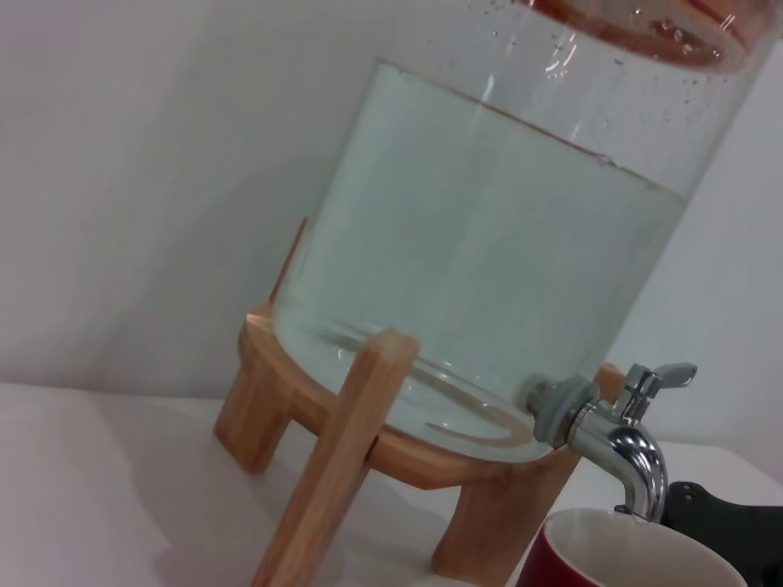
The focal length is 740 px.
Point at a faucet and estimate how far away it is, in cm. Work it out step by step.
Position in the image: (602, 431)
Opposite edges: (527, 408), (653, 438)
Span in pixels = √((653 − 527)² + (438 − 408)²) = 130 px
Real span ≈ 4.9 cm
Distance from the camera = focal length × real span ÷ span in pixels = 740 × 4.9 ÷ 130 = 27.9 cm
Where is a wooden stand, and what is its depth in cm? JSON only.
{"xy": [507, 498], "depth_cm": 37.9}
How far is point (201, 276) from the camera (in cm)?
44.1
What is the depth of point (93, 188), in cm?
39.0
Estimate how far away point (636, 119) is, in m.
0.272
